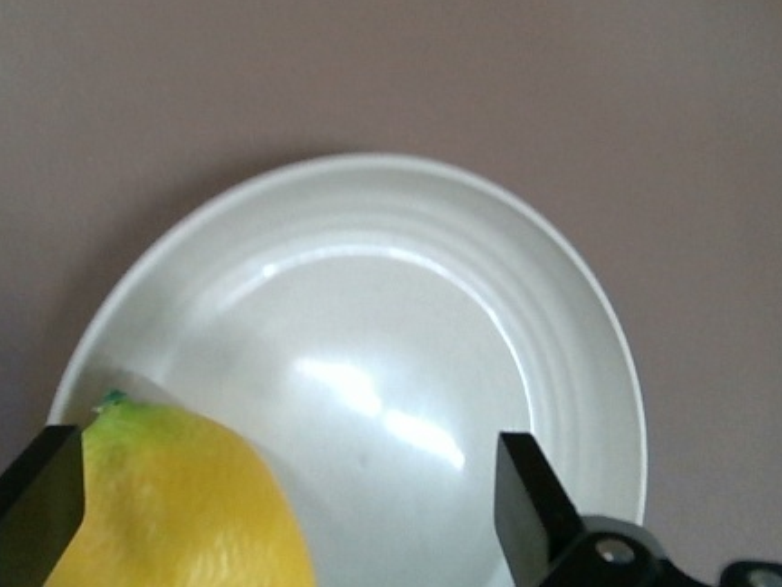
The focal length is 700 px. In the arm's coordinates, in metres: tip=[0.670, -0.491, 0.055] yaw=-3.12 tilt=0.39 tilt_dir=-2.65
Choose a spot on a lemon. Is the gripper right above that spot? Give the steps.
Lemon: pixel (176, 520)
Spot straight below the gripper: (243, 421)
Gap right in the picture: about -0.026 m
Gap up in the picture: about -0.009 m
Picture right, in the arm's axes = (cos(yaw), sin(yaw)) = (cos(-3.12), sin(-3.12)) = (-1.000, -0.022)
Picture up, in the arm's axes = (-sin(yaw), cos(yaw)) = (0.022, -1.000)
Move = gap right * picture right + gap up * picture up = -0.026 * (-1.000, -0.022) + (-0.009) * (0.022, -1.000) = (0.026, 0.010) m
Goal = tip + move = (0.670, -0.491) + (0.026, 0.010) = (0.696, -0.481) m
Distance to move = sqrt(0.026^2 + 0.010^2) = 0.028 m
Lined up (within 0.02 m)? 0.028 >= 0.02, so no
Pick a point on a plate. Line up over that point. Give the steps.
Plate: pixel (384, 283)
Spot straight below the gripper: (243, 421)
Gap right in the picture: about 0.048 m
Gap up in the picture: about 0.040 m
Picture right, in the arm's axes = (cos(yaw), sin(yaw)) = (cos(-3.12), sin(-3.12)) = (-1.000, -0.022)
Picture up, in the arm's axes = (-sin(yaw), cos(yaw)) = (0.022, -1.000)
Move = gap right * picture right + gap up * picture up = 0.048 * (-1.000, -0.022) + 0.040 * (0.022, -1.000) = (-0.047, -0.041) m
Goal = tip + move = (0.670, -0.491) + (-0.047, -0.041) = (0.623, -0.532) m
Distance to move = sqrt((-0.047)^2 + (-0.041)^2) = 0.062 m
Lined up before moving (within 0.02 m)? 0.062 >= 0.02, so no
